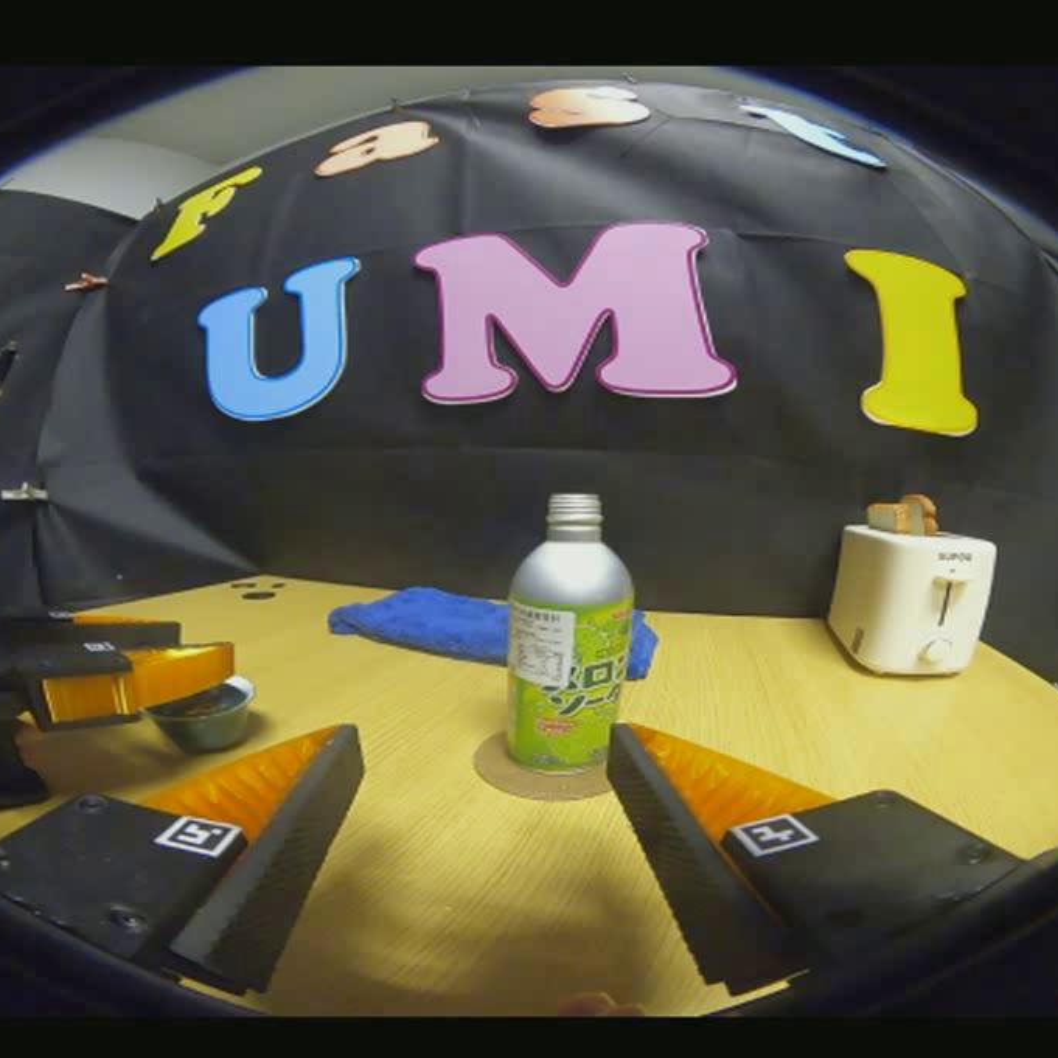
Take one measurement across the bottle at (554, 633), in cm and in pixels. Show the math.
Physical span ≈ 6.3 cm
Opposite edges: (509, 632), (632, 635)
Span in pixels = √((632 − 509)² + (635 − 632)²) = 123 px
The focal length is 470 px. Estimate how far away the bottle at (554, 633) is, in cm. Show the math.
Depth = focal length × physical span / span in pixels = 470 × 6.3 / 123 = 24.1 cm
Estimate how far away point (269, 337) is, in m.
0.55
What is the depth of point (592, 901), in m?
0.14
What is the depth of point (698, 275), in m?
0.37
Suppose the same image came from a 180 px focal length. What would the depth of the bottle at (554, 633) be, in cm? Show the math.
Depth = focal length × physical span / span in pixels = 180 × 6.3 / 123 = 9.2 cm
